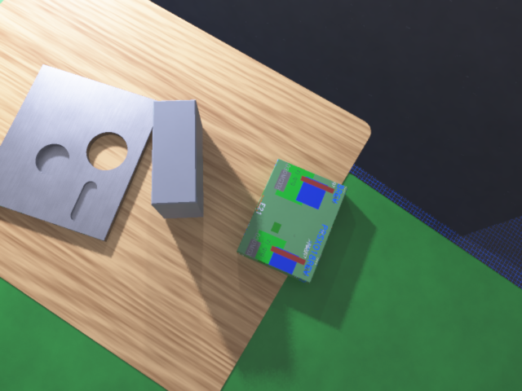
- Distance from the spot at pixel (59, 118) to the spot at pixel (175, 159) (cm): 19.5
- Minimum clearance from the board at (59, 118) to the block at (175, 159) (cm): 1.3
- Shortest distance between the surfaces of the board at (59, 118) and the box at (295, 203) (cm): 15.8
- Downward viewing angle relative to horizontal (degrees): 75
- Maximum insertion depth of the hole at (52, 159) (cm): 0.8
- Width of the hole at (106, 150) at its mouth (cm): 5.3
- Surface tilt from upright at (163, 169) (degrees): 90
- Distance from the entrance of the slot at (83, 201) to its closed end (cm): 0.4
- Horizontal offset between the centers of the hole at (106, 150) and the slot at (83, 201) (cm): 7.1
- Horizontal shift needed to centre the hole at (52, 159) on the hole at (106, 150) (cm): 6.9
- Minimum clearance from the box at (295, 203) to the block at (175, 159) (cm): 5.7
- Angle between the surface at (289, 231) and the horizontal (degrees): 0
